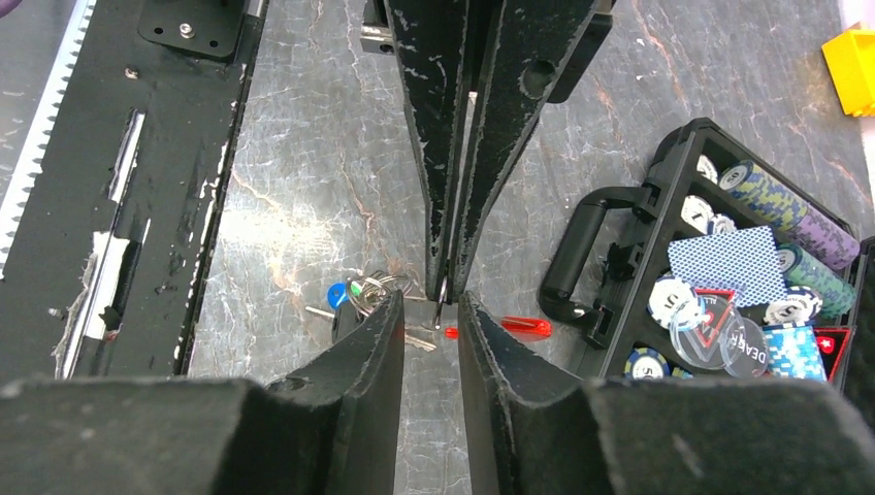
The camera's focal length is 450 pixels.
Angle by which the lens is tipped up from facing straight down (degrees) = 20
